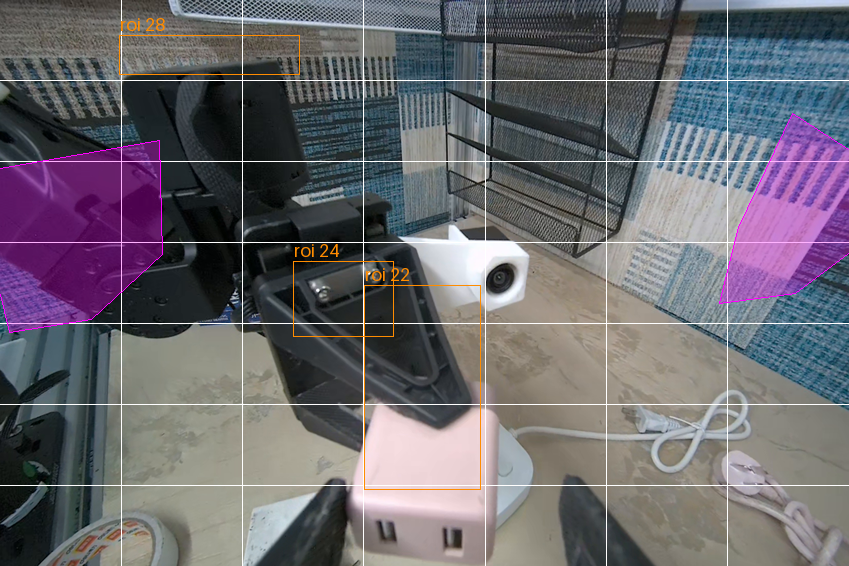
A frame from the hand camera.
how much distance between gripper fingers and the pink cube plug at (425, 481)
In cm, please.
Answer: 0.9 centimeters
